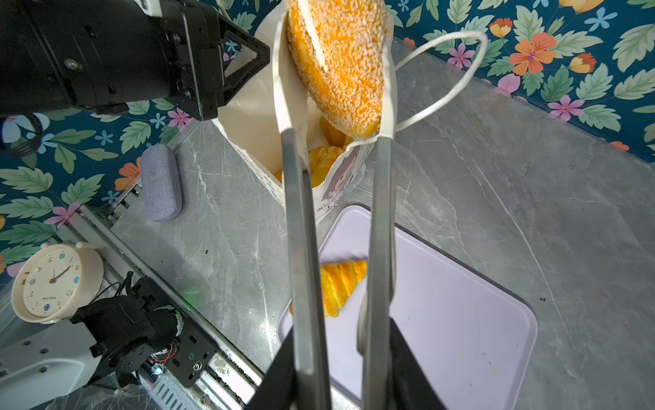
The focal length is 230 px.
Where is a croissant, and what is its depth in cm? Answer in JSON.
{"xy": [342, 276], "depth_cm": 38.9}
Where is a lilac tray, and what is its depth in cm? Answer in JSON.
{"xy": [467, 326], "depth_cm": 39.4}
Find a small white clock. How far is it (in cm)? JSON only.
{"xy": [69, 284], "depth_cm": 41.1}
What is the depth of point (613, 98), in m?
0.433
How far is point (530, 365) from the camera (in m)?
0.377
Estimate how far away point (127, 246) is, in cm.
46.2
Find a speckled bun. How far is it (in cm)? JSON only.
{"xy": [344, 87], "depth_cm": 12.0}
